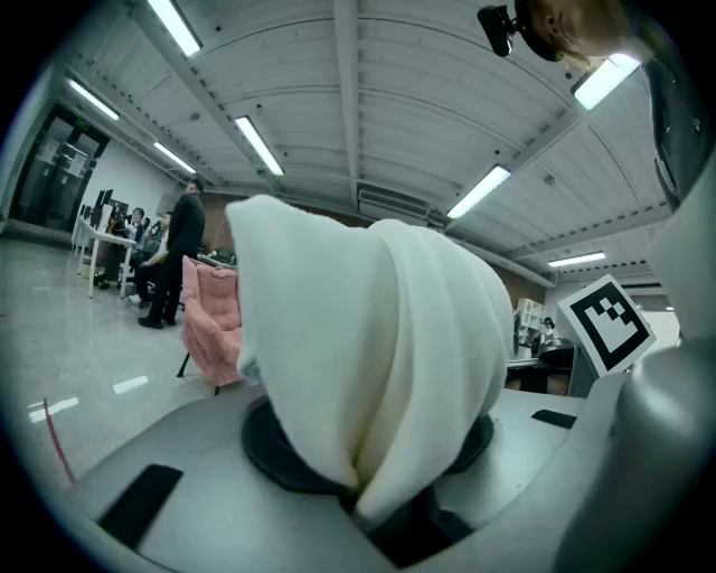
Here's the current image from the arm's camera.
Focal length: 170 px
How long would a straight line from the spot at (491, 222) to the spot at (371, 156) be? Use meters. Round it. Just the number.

2.5

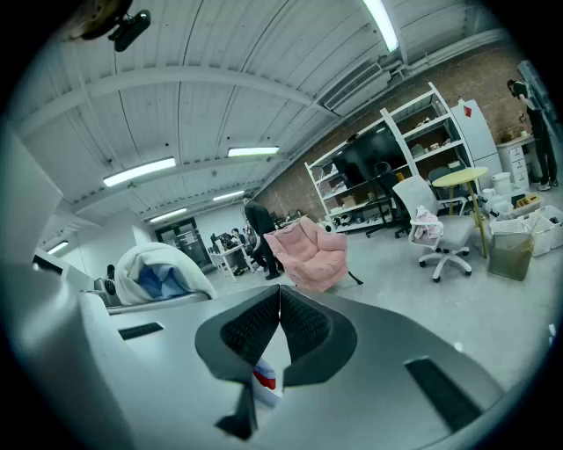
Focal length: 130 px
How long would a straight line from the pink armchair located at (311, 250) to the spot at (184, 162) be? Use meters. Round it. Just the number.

3.0

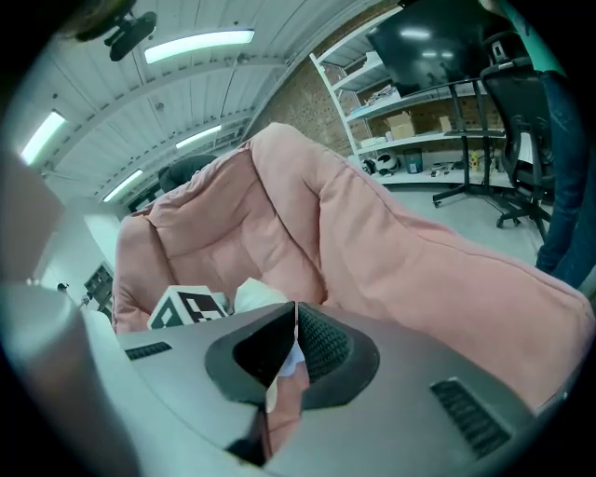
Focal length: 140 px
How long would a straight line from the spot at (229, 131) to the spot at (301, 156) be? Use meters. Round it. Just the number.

5.1

